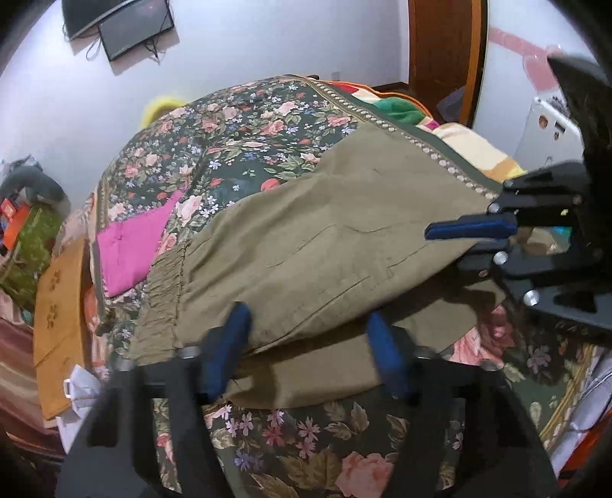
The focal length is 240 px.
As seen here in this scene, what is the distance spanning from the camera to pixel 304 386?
0.116 meters

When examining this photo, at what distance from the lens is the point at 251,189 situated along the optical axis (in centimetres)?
32.2

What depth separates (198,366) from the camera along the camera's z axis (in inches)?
2.67

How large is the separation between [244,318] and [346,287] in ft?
0.174

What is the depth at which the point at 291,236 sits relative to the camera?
0.185m

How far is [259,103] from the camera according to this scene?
55.2 centimetres

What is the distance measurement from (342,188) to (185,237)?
217 millimetres

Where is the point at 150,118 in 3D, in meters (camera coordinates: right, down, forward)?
(-0.941, -0.773, 1.023)

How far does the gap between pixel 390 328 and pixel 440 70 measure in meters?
2.344

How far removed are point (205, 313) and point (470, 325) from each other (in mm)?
172

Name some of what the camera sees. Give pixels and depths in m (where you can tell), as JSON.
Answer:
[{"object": "dark floral bedspread", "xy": [244, 126], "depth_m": 0.511}, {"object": "folded pink cloth", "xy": [130, 245], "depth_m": 0.367}, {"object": "olive pants", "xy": [325, 245]}, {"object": "tan wooden board", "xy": [57, 306]}, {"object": "dark wall screen", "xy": [130, 28]}]

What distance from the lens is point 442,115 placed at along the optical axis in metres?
1.417

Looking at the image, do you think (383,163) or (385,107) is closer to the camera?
(383,163)

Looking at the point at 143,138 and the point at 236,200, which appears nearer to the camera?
the point at 236,200

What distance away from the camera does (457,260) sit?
11.0 centimetres

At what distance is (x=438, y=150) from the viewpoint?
0.308m

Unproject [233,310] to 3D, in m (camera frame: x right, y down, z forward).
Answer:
(-0.037, 0.031, 0.110)
